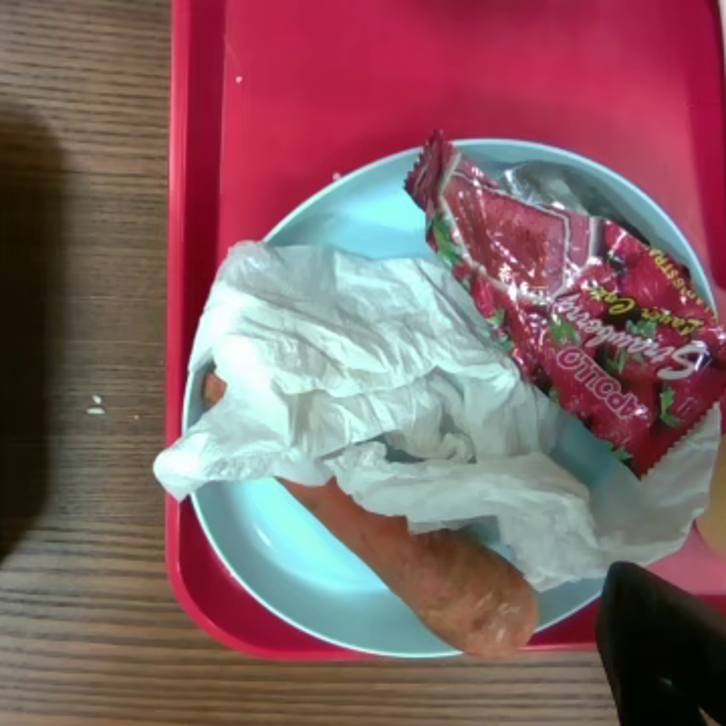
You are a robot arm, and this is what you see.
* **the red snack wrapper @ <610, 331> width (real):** 5.1 cm
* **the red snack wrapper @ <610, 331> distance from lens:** 21.4 cm
